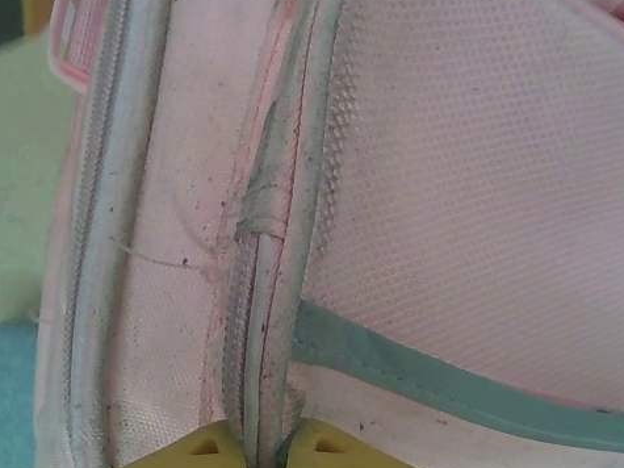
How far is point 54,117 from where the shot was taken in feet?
0.785

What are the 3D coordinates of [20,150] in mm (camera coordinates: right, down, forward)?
(-141, -40, 240)

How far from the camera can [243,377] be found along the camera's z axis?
0.081m

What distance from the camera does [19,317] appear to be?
0.224m

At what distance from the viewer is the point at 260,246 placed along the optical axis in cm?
8.3

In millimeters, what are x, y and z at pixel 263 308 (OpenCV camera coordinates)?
(-8, 12, 81)

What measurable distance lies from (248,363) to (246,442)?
0.013m

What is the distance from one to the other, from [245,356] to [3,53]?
233 millimetres

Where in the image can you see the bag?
[468, 186]

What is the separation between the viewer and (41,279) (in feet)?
0.798

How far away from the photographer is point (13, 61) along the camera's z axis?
23.8cm

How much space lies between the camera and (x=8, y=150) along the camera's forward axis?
0.786ft

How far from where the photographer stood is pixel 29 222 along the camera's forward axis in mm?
242
